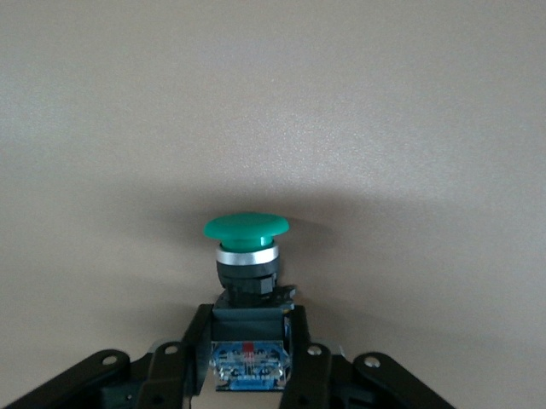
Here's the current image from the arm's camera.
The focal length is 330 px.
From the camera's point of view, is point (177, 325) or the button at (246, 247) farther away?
Point (177, 325)
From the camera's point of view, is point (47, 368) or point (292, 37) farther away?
Point (47, 368)
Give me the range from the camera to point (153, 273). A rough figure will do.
18 centimeters
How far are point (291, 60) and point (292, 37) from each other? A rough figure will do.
1 centimeter
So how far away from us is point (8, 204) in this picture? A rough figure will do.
18 centimeters
